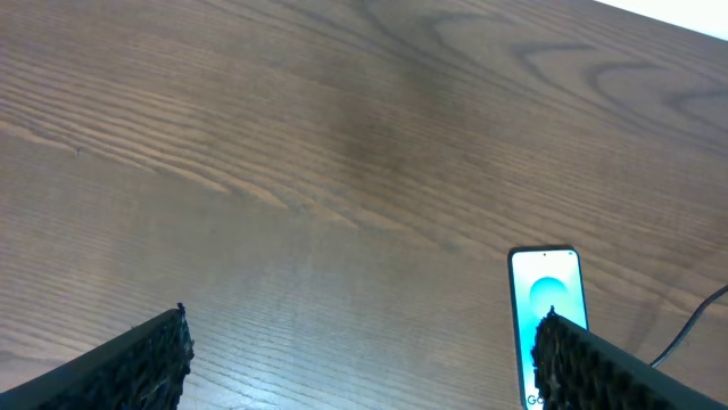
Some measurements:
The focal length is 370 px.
Which has more distance from the camera: the surface at (694, 75) or the surface at (129, 289)?
Answer: The surface at (694, 75) is further.
Find out if the surface at (481, 19) is farther than 30 cm from the camera
True or false?
Answer: True.
closer to camera: the surface at (609, 25) or the surface at (266, 361)?
Answer: The surface at (266, 361) is nearer the lens.
The surface at (403, 75) and the surface at (481, 19): distance?
Answer: About 12.3 cm apart.
Can you estimate how far the surface at (266, 361) is from the surface at (695, 286)?
Answer: roughly 46.2 cm
Estimate depth: the surface at (403, 75).
Answer: Looks like 41.1 cm.
Quick check: how far is the surface at (609, 25) from the surface at (694, 75)?
Answer: About 12.2 cm apart.
